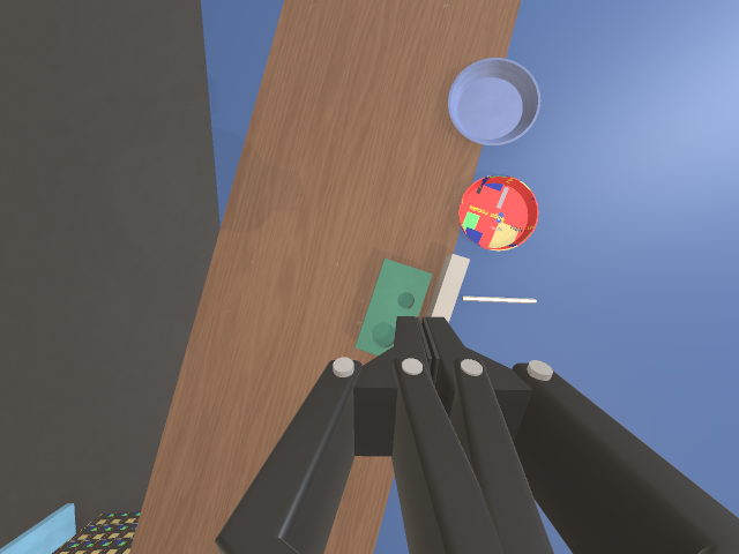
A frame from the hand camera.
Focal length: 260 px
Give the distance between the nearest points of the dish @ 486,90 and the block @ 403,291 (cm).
12.6 cm
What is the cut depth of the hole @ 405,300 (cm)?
1.2 cm
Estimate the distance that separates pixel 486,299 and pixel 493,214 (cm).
7.9 cm
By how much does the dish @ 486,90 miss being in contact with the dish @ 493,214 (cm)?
2.7 cm
